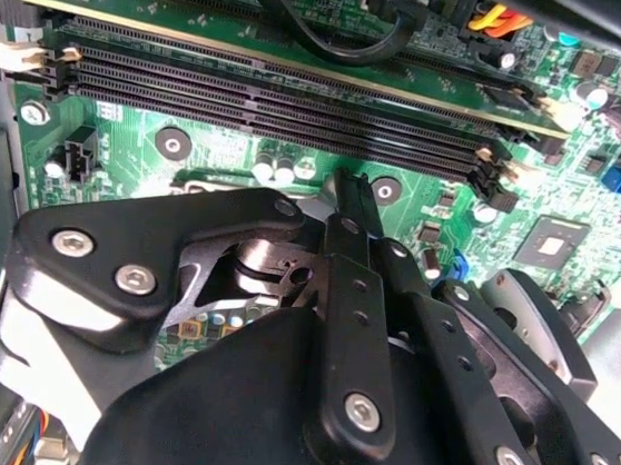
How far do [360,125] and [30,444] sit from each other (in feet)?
0.711

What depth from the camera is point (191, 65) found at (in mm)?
132

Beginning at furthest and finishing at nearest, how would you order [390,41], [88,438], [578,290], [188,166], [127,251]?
1. [578,290]
2. [188,166]
3. [390,41]
4. [127,251]
5. [88,438]

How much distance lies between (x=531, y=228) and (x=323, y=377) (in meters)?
0.134

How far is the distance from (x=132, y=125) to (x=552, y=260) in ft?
0.547

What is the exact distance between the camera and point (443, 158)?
0.477 ft

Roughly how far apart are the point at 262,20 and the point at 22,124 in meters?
0.089

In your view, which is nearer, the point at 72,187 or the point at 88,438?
the point at 88,438

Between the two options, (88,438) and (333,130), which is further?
(333,130)

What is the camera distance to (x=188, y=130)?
0.146 metres

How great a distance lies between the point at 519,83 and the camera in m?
0.129

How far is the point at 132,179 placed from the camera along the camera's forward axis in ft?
0.514

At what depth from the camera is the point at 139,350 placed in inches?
2.88

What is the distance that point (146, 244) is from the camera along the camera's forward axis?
0.260 feet

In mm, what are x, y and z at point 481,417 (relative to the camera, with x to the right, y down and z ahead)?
(28, 30, 72)

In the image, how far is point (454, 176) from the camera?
149 millimetres

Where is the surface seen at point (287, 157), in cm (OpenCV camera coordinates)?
(-0.8, -2.6, 15.1)

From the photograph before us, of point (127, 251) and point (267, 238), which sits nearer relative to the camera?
point (127, 251)

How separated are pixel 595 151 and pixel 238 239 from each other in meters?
0.129

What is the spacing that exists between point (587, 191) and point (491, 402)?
0.382ft

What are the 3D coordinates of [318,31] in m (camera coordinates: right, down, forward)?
(0.002, -0.059, 0.127)

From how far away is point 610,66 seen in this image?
0.132 meters

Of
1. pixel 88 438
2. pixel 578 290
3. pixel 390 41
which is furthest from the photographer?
pixel 578 290
